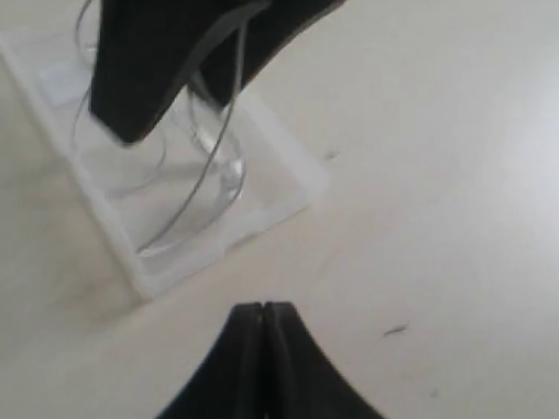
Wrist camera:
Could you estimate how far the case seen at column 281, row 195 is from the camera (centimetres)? 30.4 centimetres
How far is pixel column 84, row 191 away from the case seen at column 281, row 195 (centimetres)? 10.7 centimetres
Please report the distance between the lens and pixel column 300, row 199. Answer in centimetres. 30.5 centimetres
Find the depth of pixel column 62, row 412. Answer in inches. 9.1 inches
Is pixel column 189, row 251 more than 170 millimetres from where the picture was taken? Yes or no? yes
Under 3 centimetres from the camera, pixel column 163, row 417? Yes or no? no
